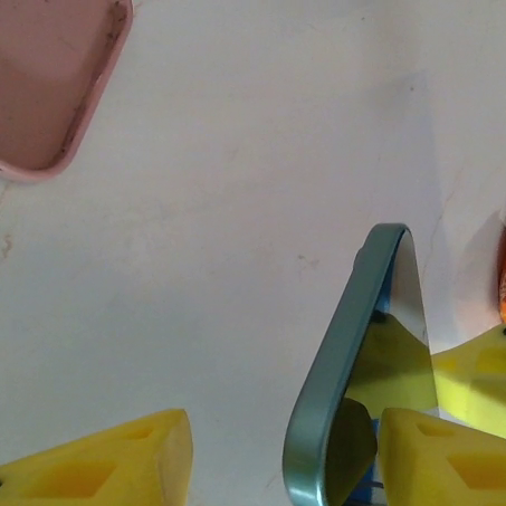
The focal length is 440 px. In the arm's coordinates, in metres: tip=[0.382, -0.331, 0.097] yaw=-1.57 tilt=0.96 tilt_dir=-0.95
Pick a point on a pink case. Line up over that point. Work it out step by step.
Pink case: pixel (15, 72)
Spot straight below the gripper: (285, 430)
Gap right in the picture ≈ -0.031 m
Gap up in the picture ≈ 0.092 m
Picture right, in the arm's axes = (cos(yaw), sin(yaw)) = (cos(-1.57), sin(-1.57)) = (0.001, -1.000)
Picture up, in the arm's axes = (-sin(yaw), cos(yaw)) = (1.000, 0.001)
Move = gap right × picture right + gap up × picture up = -0.031 × (0.001, -1.000) + 0.092 × (1.000, 0.001) = (0.092, 0.031) m
Target = tip + move = (0.382, -0.331) + (0.092, 0.031) = (0.474, -0.300) m
Distance to move = √(0.092² + 0.031²) = 0.097 m
Already lined up (within 0.02 m)? 0.097 ≥ 0.02, so no
